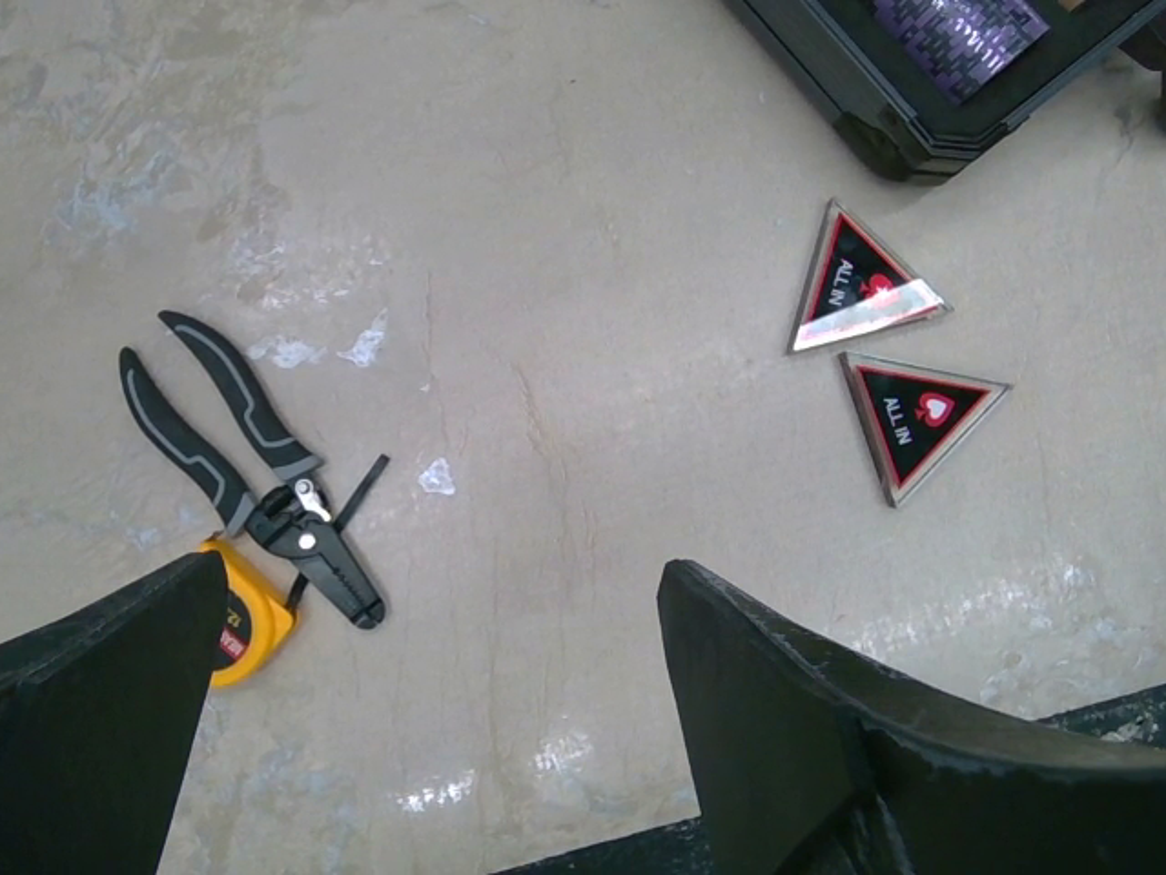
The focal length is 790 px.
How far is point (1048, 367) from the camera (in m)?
0.336
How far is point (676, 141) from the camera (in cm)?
35.5
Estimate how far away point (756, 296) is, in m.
0.350
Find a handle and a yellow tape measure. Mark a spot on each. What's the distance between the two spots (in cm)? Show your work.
Handle: at (290, 460), depth: about 36.2 cm
Yellow tape measure: at (257, 627), depth: about 35.1 cm
Difference in the image plane: about 7.6 cm
Depth difference = 36.2 - 35.1 = 1.1 cm
Straight-line distance = sqrt(difference in the image plane^2 + depth difference^2) = sqrt(7.6^2 + 1.1^2) = 7.7 cm
